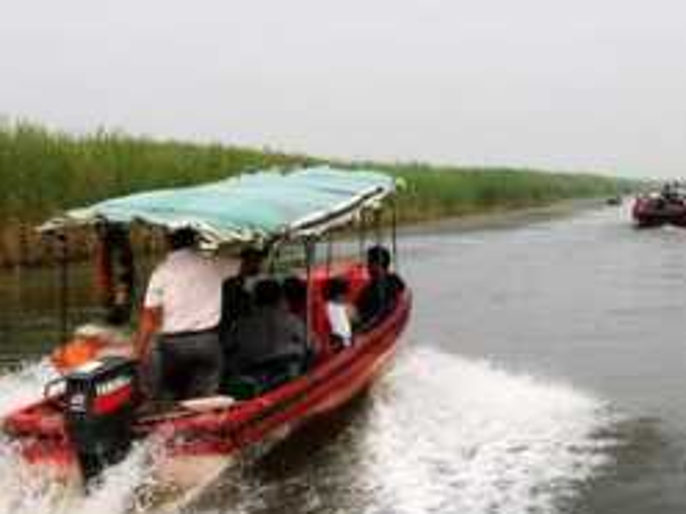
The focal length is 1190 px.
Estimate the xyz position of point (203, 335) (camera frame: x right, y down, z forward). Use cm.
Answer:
(-112, 64, 1009)

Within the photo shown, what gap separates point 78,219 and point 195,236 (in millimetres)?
939

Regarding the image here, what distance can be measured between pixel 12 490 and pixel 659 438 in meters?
5.16

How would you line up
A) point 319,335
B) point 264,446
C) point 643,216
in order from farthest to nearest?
point 643,216 > point 319,335 > point 264,446

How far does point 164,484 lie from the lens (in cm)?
901

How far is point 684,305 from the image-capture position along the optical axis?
1956cm

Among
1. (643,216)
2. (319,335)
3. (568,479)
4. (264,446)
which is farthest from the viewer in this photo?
(643,216)

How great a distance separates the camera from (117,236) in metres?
11.7

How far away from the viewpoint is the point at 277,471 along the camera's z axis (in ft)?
32.3

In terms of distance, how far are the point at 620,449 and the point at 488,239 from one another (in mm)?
29077

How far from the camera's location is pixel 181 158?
113 feet

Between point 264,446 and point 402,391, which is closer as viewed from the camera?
point 264,446

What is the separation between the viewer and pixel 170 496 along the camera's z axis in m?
8.95

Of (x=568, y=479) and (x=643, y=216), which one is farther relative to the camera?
(x=643, y=216)

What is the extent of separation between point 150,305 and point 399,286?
646cm

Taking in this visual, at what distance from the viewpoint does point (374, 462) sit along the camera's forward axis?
998 cm

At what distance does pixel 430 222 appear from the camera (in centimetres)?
4942

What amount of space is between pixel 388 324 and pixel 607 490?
18.3 ft

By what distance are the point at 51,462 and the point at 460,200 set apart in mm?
48418

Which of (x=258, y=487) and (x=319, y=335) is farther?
(x=319, y=335)

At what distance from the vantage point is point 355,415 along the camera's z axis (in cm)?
1209

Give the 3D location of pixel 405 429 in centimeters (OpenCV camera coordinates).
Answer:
(60, 162, 1127)

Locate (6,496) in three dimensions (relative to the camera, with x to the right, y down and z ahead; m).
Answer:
(-2.30, 1.66, 8.78)
